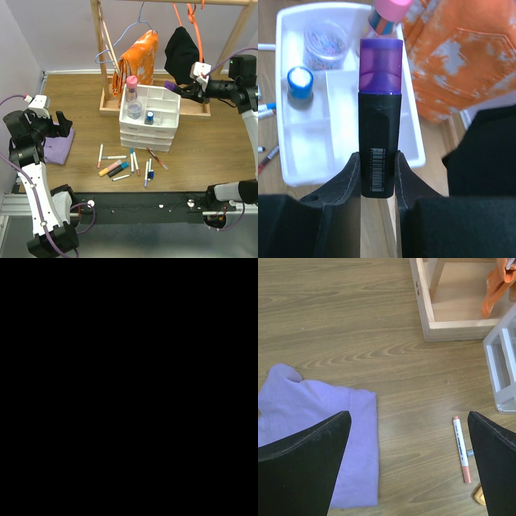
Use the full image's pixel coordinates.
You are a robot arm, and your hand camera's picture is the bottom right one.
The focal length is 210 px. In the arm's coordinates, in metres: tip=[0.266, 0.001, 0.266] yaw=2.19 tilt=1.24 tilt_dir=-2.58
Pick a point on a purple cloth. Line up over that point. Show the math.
Purple cloth: pixel (309, 404)
Going straight down, the gripper lands at: (393, 447)
Gap right in the image ≈ -0.140 m
Gap up in the image ≈ 0.062 m
Image right, in the arm's axes = (cos(yaw), sin(yaw)) = (cos(2.19), sin(2.19)) = (-0.580, 0.814)
Image up, in the arm's axes = (-sin(yaw), cos(yaw)) = (-0.814, -0.580)
Move = gap right · image right + gap up · image up = -0.140 · (-0.580, 0.814) + 0.062 · (-0.814, -0.580) = (0.031, -0.150) m
New position = tip + move = (0.266, 0.001) + (0.031, -0.150) = (0.297, -0.149) m
Length of the move = √(0.031² + (-0.150)²) = 0.153 m
Lined up to begin with (within 0.02 m)? 0.153 ≥ 0.02, so no
